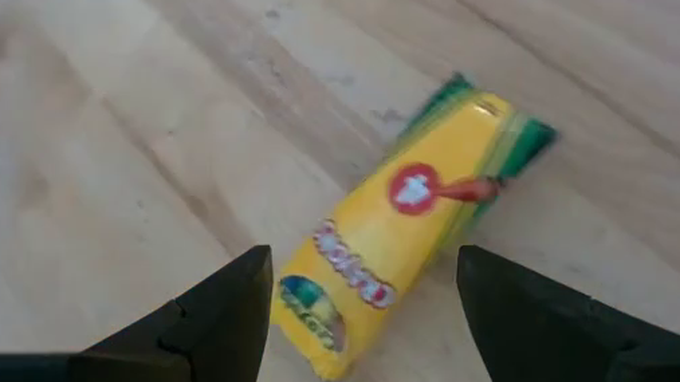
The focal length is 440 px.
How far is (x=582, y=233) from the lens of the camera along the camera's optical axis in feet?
0.399

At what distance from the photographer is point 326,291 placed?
0.121m

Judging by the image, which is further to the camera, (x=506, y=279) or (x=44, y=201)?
(x=44, y=201)

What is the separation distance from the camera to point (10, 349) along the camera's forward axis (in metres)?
0.188

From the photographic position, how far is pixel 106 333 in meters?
0.172

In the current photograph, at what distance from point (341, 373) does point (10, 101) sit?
207 mm

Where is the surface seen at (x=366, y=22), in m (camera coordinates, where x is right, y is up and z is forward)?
(0.009, 0.059, 0.150)

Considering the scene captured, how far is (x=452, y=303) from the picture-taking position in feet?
0.429

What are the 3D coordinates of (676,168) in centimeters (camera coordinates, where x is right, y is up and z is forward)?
(8.9, 0.6, 11.7)

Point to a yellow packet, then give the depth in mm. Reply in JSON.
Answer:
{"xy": [397, 233], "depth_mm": 115}

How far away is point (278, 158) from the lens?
15.5 centimetres

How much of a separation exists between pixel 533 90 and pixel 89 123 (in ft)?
0.584

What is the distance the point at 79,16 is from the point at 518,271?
0.215 meters

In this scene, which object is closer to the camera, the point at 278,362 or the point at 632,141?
the point at 632,141

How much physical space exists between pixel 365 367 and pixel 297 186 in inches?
2.48

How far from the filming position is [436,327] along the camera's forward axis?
131 mm

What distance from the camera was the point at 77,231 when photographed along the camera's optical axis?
7.20 inches
